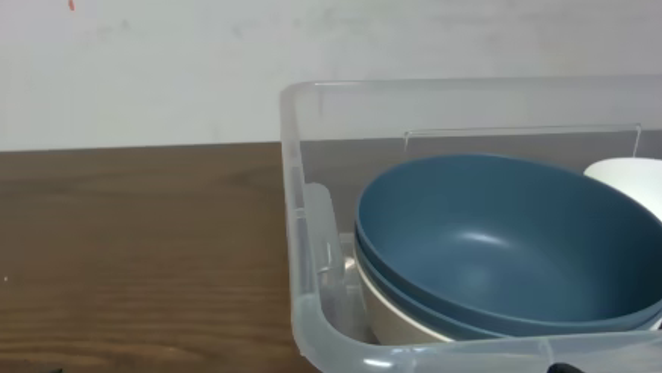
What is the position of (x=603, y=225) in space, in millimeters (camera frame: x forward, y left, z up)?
(307, -164, -24)

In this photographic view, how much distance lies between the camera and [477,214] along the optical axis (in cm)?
35.0

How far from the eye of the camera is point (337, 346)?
15.2cm

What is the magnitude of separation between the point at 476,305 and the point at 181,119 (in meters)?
0.414

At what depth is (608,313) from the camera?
0.282 m

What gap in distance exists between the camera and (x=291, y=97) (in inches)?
13.94

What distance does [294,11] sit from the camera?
54.2 centimetres

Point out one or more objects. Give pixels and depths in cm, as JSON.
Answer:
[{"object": "pale wall", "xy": [109, 37], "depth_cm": 53.3}]

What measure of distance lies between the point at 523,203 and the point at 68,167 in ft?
1.565

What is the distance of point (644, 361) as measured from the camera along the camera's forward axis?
0.149 metres

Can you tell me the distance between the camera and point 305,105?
0.368 metres

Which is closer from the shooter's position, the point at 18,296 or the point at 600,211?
the point at 600,211

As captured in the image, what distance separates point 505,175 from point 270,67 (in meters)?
0.318

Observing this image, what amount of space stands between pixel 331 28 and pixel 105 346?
1.308 feet

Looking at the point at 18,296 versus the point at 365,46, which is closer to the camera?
the point at 18,296

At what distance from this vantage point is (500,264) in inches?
13.35

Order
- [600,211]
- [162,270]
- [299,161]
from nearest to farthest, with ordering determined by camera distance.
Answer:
1. [299,161]
2. [600,211]
3. [162,270]

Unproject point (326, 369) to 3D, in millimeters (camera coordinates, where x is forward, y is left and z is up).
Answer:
(150, 1, -57)
